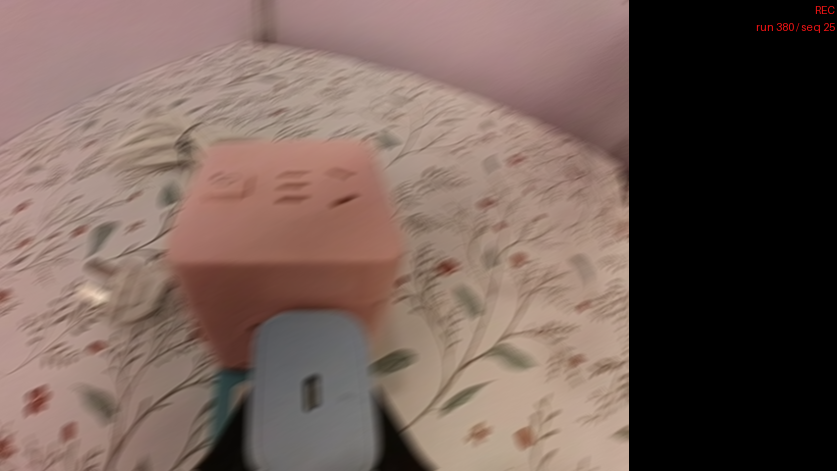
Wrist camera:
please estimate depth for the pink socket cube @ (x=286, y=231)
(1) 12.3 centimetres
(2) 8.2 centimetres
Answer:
2
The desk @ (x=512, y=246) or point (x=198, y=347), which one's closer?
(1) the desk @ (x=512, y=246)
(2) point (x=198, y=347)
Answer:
2
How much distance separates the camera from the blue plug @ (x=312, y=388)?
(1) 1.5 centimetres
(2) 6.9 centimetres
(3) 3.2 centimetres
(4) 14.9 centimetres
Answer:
2
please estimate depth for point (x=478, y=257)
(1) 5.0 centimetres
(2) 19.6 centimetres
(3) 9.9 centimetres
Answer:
2
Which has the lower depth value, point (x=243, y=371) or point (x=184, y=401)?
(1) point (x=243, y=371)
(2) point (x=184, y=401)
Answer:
1
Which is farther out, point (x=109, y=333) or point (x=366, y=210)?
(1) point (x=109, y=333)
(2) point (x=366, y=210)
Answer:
1
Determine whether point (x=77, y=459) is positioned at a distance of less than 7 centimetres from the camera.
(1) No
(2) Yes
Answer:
1
